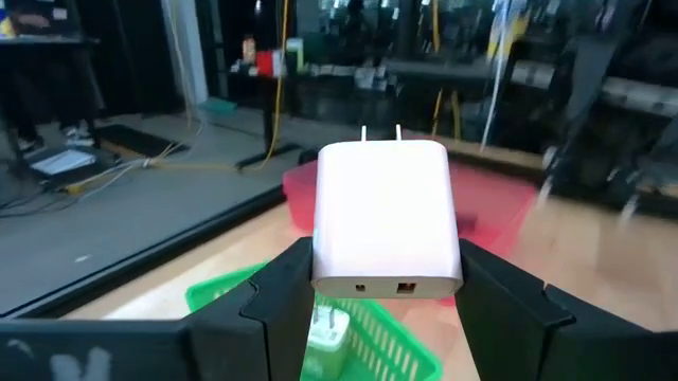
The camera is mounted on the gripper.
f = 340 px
Q: Need to know the nearer one: the spot at pixel (307, 141) or the green bin seen at (366, 333).
A: the green bin seen at (366, 333)
Q: The pink cube seen at (492, 203) is it farther from camera than the white charger seen at (329, 328)? Yes or no?
A: yes
Q: how far away is the spot at pixel (453, 122) from the camera in this shot
Answer in feet. Round it.
A: approx. 8 feet
Q: which of the spot at pixel (50, 162) and the spot at pixel (271, 341) does the camera see from farther away
A: the spot at pixel (50, 162)
Q: Give me the range from the camera to the spot at pixel (195, 50). Answer in feet. Round it.
A: approx. 14 feet
Q: Who's closer to the camera, the spot at pixel (307, 255) or the spot at pixel (34, 47)?
A: the spot at pixel (307, 255)
Q: Checking: how far is the white charger seen at (329, 328) from the pink cube seen at (492, 203)? Answer in feet. Round it.
A: approx. 1 foot
